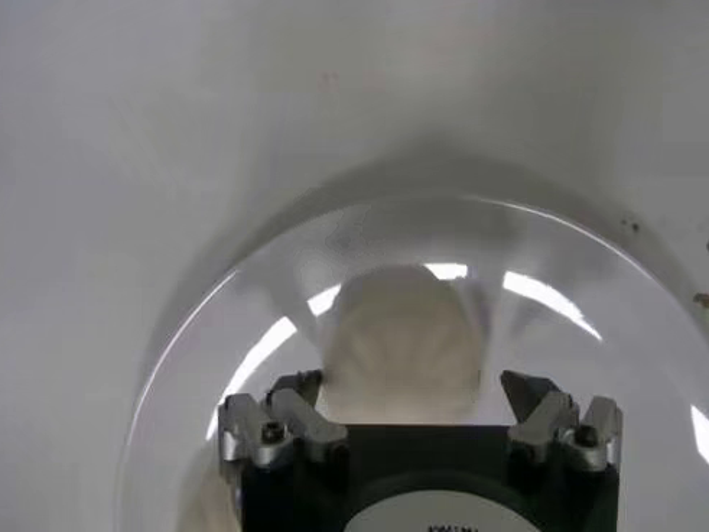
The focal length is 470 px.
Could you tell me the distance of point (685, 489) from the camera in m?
0.25

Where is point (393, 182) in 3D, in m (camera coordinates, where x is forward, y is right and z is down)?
(0.251, 0.021, -0.044)

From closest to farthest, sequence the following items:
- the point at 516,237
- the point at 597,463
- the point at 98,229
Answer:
the point at 597,463, the point at 516,237, the point at 98,229

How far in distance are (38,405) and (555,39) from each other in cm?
34.0

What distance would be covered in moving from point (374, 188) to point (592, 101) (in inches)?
4.95

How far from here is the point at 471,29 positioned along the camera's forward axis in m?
0.24

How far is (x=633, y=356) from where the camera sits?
0.790 feet

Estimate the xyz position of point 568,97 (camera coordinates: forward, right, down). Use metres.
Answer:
(0.244, 0.114, -0.090)

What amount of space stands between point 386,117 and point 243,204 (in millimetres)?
88

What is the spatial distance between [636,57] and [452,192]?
0.12 m

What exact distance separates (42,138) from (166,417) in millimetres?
159

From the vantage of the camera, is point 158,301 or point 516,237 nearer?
point 516,237

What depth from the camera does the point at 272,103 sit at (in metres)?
0.25

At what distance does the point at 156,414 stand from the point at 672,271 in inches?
11.17

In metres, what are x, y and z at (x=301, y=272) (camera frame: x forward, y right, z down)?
(0.240, -0.026, 0.003)

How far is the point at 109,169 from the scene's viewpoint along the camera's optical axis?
0.847 feet

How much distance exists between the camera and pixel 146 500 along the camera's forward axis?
25.2cm

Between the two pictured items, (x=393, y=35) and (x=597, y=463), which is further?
(x=393, y=35)

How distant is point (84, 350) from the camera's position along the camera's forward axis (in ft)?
0.87

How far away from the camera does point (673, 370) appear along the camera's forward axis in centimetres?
23.8

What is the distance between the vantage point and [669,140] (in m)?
0.24

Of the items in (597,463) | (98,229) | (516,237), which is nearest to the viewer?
(597,463)
